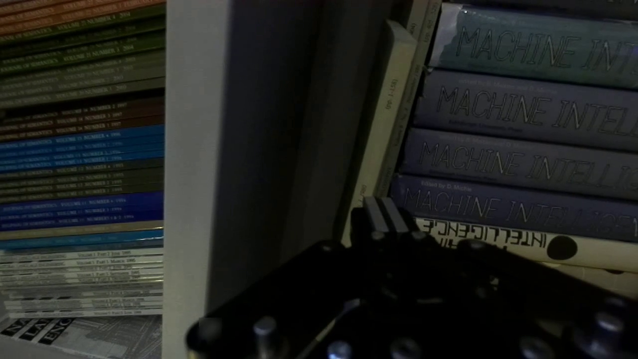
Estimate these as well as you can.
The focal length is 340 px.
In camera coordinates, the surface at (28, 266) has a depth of 0.32 m.
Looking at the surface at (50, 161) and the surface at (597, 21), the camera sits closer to the surface at (597, 21).
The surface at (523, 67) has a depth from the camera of 0.24 m.
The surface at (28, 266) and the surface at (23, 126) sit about 0.13 m from each other.
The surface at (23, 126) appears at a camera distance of 0.29 m.
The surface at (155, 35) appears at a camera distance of 0.26 m.
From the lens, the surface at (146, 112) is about 0.27 m away.
